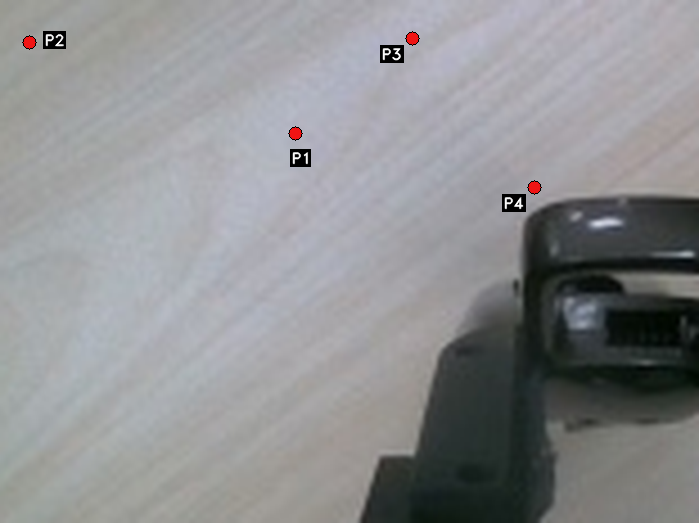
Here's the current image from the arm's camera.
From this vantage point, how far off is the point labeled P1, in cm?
Roughly 24.0 cm.

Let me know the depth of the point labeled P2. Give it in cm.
Estimated at 24.9 cm.

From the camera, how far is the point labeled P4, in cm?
Around 23.2 cm.

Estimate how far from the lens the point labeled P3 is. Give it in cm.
Maybe 23.5 cm.

